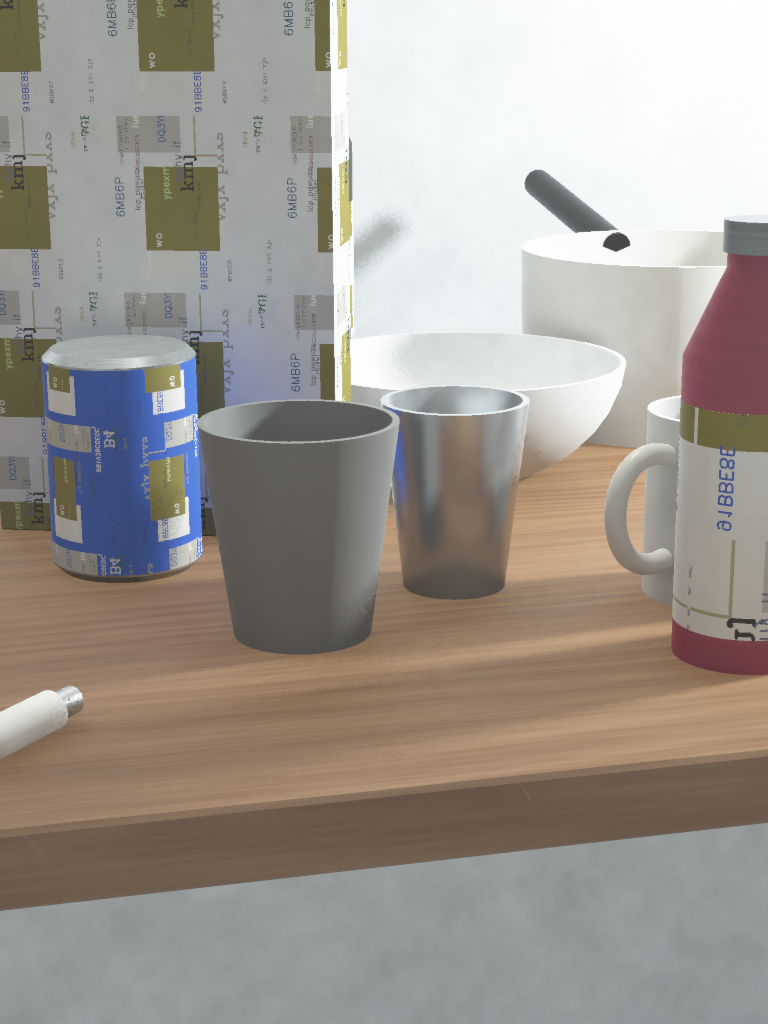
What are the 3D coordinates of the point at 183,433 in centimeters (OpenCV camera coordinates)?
(-9.6, -3.8, 86.0)

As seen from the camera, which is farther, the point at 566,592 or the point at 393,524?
the point at 393,524

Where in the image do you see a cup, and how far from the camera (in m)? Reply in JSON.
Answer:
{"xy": [456, 486], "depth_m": 0.816}

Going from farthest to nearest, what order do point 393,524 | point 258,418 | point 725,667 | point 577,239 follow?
point 577,239 > point 393,524 > point 258,418 > point 725,667

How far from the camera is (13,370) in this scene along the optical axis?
3.057ft

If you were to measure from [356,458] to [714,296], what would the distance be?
0.525ft

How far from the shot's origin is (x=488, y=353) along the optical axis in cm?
115.0

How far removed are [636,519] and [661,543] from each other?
0.473 ft

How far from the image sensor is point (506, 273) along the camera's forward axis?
1.552 meters

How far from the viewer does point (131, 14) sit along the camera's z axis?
875 mm

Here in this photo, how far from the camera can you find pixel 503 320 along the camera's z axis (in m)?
1.563

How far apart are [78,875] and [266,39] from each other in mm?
441

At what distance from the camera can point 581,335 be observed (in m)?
1.129

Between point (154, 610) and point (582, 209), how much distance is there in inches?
24.58

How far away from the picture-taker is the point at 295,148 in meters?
0.881

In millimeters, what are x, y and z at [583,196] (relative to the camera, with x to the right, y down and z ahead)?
(173, -274, 1550)

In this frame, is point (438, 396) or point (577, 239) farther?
point (577, 239)

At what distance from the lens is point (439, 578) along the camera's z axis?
2.737ft
